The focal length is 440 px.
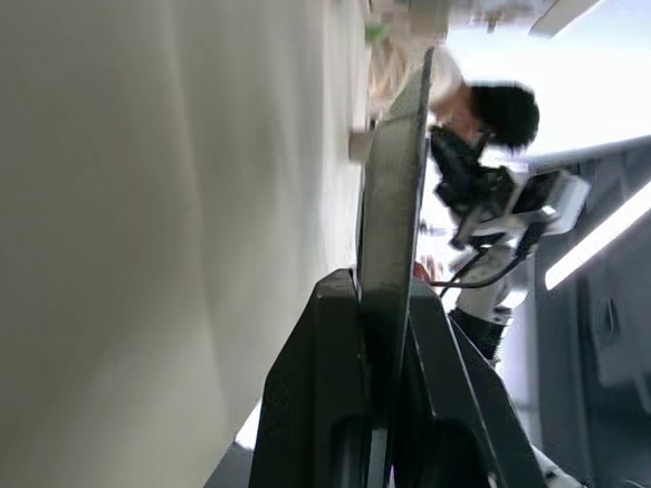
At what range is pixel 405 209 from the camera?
0.209ft

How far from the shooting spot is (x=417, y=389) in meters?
0.060

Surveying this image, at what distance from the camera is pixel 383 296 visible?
0.067m

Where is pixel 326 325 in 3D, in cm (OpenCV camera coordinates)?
(0.0, 1.3, 6.8)

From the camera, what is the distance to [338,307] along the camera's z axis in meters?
0.072

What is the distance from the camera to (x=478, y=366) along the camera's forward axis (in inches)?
2.56

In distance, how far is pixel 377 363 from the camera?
6.7 cm

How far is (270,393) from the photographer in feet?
0.205

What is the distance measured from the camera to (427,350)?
6.3cm

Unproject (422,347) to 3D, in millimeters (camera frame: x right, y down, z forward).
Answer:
(14, 15, 64)

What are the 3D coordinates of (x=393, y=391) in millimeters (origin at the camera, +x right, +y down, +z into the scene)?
(10, 22, 64)

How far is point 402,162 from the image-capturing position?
0.065 metres
